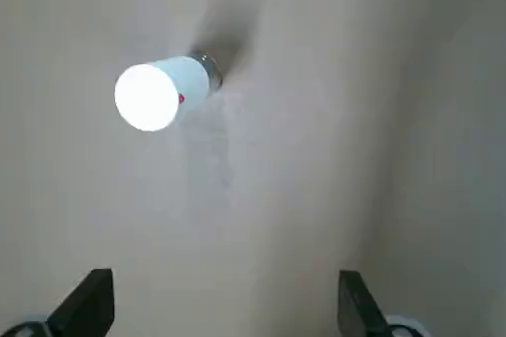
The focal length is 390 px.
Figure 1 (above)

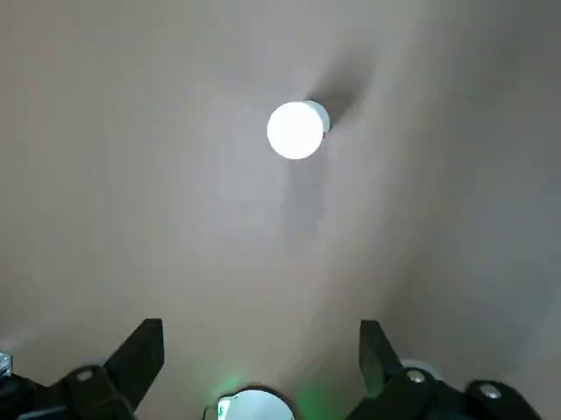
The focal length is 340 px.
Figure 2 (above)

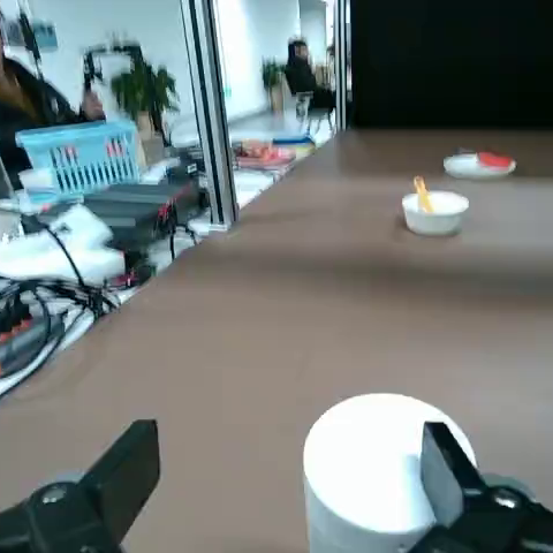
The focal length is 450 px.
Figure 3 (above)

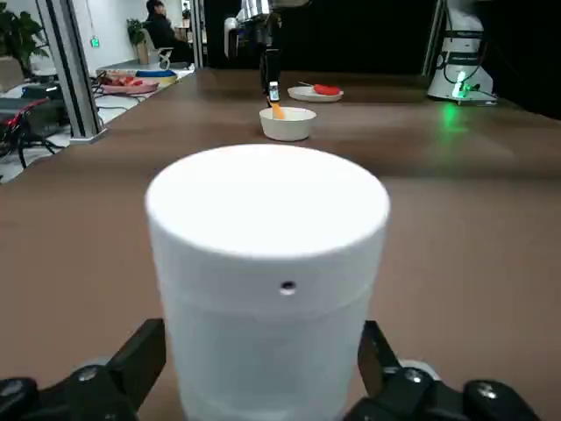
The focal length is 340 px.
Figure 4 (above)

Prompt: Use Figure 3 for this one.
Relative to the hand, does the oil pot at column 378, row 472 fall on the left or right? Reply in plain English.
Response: My answer: right.

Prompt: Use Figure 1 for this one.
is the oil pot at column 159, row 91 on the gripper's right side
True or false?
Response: false

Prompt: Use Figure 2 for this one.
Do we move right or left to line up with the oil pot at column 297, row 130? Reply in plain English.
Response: Right.

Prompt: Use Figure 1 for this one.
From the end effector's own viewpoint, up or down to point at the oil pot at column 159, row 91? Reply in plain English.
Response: I'd say up.

